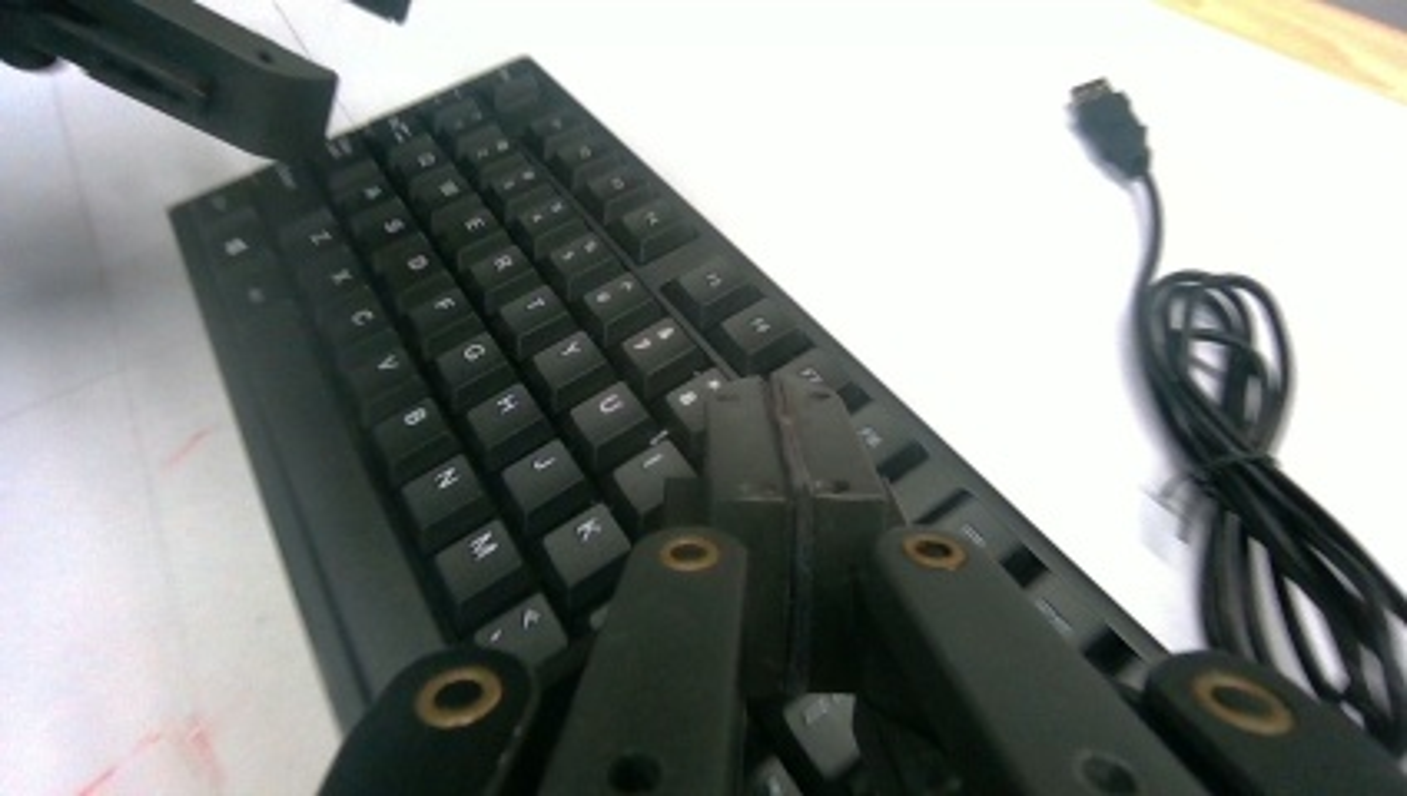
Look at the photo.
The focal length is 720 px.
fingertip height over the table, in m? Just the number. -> 0.06
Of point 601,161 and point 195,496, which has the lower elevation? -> point 195,496
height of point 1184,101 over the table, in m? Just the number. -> 0.00
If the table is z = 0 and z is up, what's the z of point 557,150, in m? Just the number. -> 0.02
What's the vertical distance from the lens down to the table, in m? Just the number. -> 0.15
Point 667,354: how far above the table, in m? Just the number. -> 0.02
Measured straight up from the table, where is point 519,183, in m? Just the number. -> 0.02
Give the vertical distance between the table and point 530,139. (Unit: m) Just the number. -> 0.02
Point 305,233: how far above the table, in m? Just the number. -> 0.02
